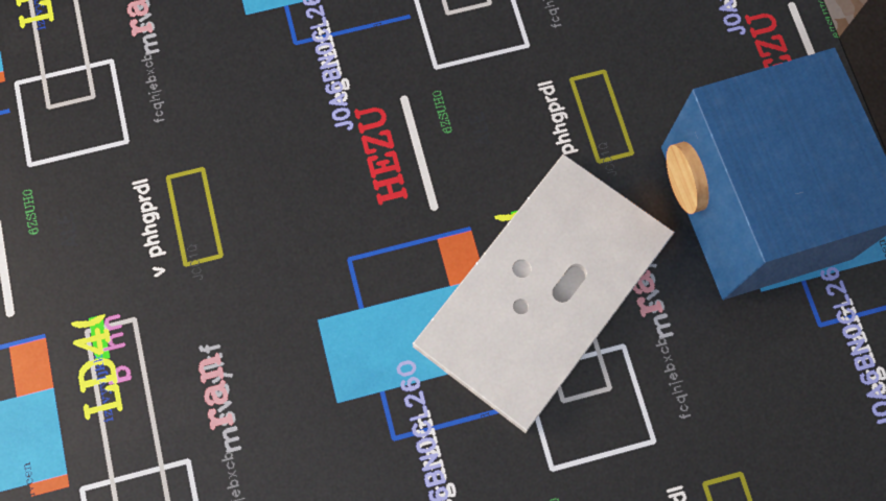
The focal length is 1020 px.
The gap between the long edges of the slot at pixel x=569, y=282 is 0.010 metres.
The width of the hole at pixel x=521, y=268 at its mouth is 0.010 metres.
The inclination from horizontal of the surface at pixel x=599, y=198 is 0°.
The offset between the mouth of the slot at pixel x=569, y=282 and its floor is 0.007 metres.
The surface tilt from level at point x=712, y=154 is 90°.
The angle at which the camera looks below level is 74°.
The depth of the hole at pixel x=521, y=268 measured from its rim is 0.003 metres.
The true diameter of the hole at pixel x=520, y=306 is 0.008 metres.
